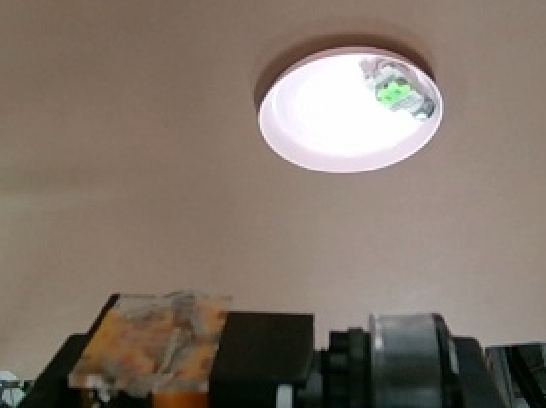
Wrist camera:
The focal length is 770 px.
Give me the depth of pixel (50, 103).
Approximately 0.759m
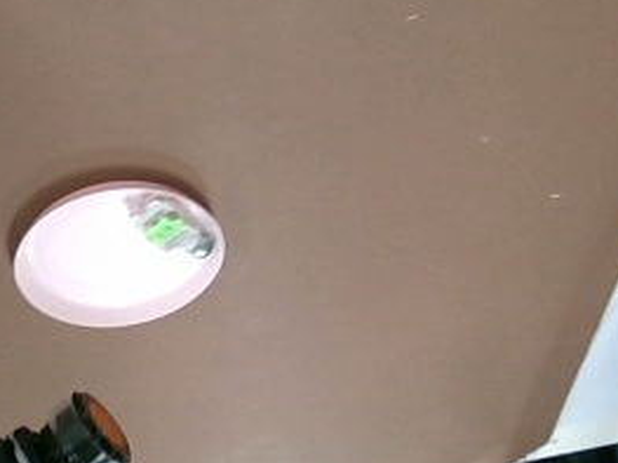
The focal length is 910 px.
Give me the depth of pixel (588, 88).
Approximately 0.798m
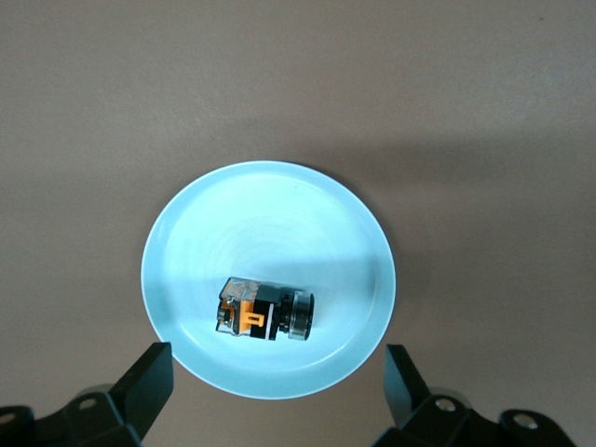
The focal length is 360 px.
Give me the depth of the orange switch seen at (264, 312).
Approximately 0.248m
